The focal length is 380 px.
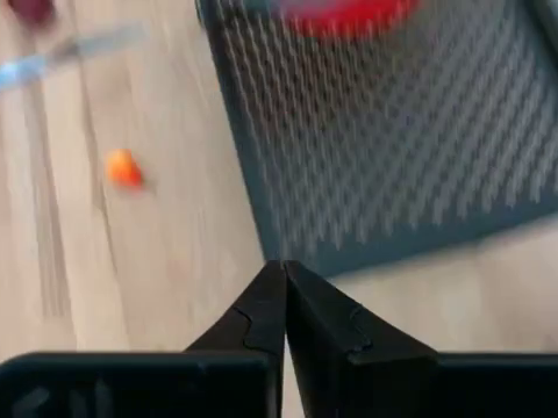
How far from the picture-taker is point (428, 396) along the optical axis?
0.04 m

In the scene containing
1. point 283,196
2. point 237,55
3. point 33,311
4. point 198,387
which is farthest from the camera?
point 33,311

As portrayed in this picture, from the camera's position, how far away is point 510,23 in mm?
269

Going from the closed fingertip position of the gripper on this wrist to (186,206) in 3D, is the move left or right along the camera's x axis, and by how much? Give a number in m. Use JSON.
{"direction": "left", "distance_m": 0.093}

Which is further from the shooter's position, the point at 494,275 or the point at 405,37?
the point at 494,275

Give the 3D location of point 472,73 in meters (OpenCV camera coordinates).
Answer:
(0.127, -0.089, 0.259)

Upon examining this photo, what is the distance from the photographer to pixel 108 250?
348 millimetres

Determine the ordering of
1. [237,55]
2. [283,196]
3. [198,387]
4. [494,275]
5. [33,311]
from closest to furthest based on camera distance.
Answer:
[198,387], [283,196], [237,55], [33,311], [494,275]

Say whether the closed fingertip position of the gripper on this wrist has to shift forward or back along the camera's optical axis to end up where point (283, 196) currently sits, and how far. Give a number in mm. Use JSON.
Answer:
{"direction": "forward", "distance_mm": 120}

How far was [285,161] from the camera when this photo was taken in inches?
9.28

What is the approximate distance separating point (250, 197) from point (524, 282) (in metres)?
0.29

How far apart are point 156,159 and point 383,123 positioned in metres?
0.23

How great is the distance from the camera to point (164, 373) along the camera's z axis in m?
0.03

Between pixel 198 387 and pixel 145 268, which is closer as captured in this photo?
pixel 198 387

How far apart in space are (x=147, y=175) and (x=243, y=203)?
102 millimetres

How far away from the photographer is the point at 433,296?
36.1 cm

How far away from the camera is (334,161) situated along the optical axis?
9.37 inches

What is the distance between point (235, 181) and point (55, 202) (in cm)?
18.2

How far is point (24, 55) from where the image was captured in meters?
0.39

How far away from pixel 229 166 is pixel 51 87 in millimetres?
216

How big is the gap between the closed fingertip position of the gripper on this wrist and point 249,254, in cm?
25.1

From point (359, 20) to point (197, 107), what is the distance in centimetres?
20.3

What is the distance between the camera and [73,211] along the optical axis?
354mm

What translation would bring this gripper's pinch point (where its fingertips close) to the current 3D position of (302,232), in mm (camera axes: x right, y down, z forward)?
(13, -5, 117)

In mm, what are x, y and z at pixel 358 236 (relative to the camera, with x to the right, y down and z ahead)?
(47, 16, 228)

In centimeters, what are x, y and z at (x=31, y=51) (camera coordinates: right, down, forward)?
(-27.7, -17.7, 39.4)

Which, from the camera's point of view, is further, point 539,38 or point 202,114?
point 202,114
